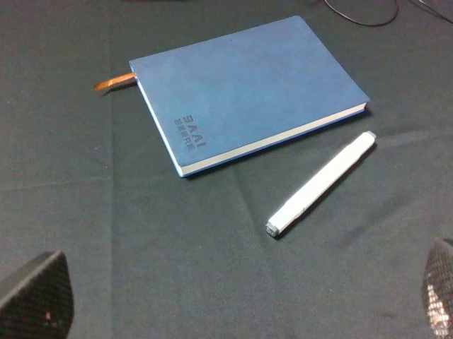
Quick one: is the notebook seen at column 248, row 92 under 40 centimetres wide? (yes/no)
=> Yes.
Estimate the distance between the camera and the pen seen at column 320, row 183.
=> 39.4 centimetres.
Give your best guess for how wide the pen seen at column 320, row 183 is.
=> 1.8 centimetres.
